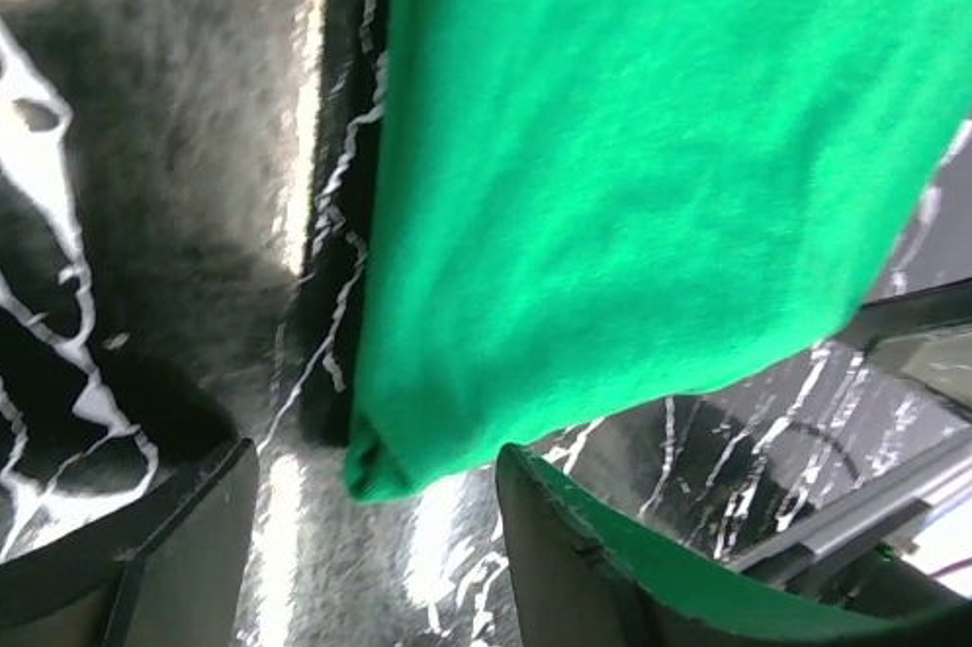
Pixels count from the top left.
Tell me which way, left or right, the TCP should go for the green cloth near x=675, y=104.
right
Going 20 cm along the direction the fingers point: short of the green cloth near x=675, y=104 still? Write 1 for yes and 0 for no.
0
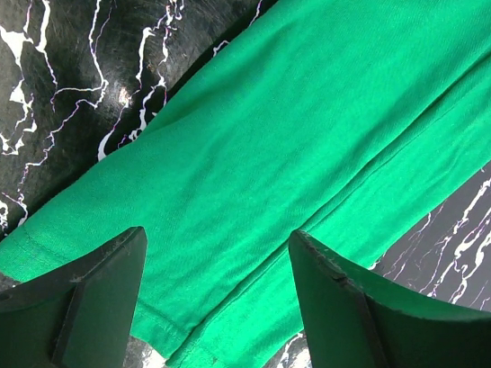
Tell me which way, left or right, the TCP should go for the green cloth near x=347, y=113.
right
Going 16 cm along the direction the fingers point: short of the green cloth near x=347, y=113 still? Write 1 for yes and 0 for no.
0
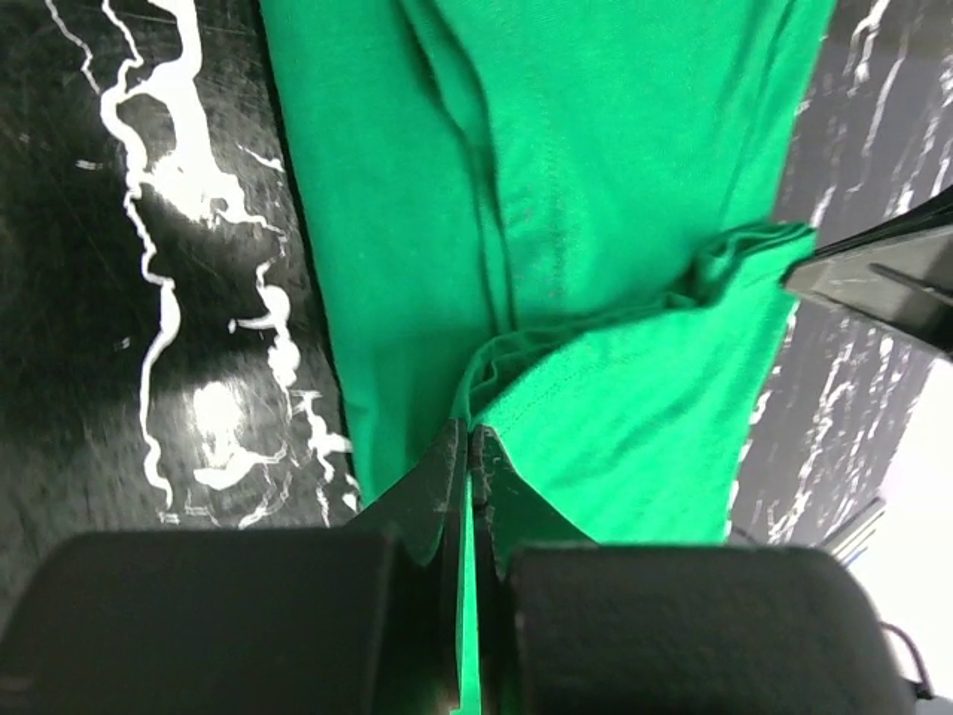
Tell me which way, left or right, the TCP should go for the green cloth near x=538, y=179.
right
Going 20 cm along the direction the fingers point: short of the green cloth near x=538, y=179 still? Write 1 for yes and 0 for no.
0
